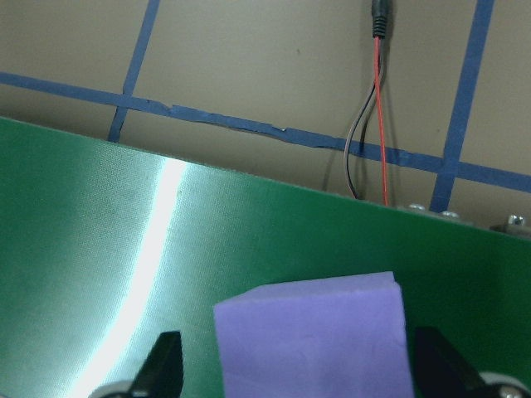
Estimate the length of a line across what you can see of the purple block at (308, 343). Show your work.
Real size: about 6.7 cm
Edges: (220, 353), (405, 334)
Size in the image = sqrt((405 - 220)^2 + (353 - 334)^2) = 186 px
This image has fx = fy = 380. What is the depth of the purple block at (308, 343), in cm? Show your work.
Depth = focal length * real size / size in the image = 380 * 6.7 / 186 = 13.7 cm
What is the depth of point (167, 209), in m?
0.20
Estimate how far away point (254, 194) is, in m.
0.19
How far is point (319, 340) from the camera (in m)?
0.14
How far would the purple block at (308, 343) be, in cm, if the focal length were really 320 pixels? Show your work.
Depth = focal length * real size / size in the image = 320 * 6.7 / 186 = 11.5 cm
